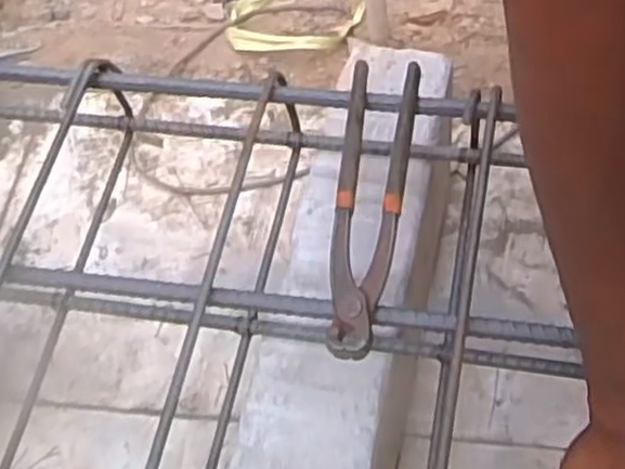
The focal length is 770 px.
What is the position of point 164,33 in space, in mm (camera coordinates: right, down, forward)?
(-194, -267, 1023)

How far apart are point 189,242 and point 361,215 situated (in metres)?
0.291

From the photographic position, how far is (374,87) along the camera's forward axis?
659mm

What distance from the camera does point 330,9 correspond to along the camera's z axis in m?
1.048

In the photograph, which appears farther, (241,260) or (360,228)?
(241,260)

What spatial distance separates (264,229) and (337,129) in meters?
0.233

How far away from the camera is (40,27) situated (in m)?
1.078

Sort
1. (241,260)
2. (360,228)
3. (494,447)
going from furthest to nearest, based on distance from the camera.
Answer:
(241,260) > (494,447) > (360,228)

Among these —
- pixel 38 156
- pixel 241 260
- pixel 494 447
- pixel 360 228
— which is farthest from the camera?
pixel 38 156

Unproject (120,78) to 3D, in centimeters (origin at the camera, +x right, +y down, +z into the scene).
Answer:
(-14.7, -12.1, 60.2)

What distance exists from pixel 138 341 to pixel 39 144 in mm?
289

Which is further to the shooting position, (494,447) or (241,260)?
(241,260)

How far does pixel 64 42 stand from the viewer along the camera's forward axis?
103.6 centimetres

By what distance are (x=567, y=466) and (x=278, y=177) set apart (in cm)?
54.0

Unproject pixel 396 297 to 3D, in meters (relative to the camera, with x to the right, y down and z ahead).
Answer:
(0.063, 0.046, 0.570)

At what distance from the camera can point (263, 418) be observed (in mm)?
550

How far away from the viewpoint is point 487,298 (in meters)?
0.750

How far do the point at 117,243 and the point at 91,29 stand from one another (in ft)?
1.256

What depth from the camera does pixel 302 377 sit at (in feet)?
1.833

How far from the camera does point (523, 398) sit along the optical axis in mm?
723

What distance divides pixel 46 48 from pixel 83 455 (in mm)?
535

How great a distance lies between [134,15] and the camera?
3.632 ft

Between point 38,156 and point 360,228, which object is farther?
point 38,156
